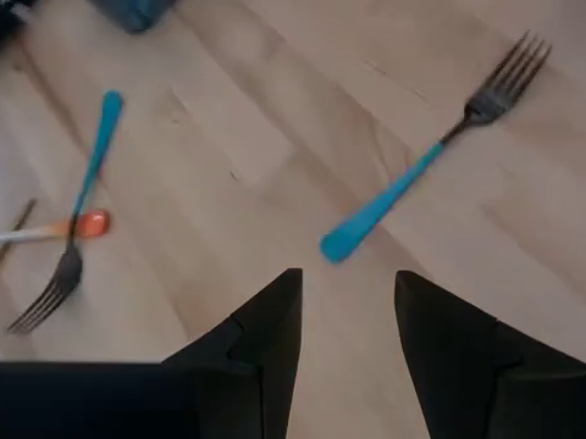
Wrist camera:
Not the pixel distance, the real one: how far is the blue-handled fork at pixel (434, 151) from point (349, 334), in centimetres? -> 12.0 cm.
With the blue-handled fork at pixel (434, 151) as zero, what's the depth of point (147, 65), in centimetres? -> 11.6 cm.
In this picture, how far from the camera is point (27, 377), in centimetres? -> 3.6 cm.
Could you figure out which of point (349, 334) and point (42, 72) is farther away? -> Point (42, 72).
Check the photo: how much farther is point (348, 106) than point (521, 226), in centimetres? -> 6.0 cm.
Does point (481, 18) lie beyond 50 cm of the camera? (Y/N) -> N.
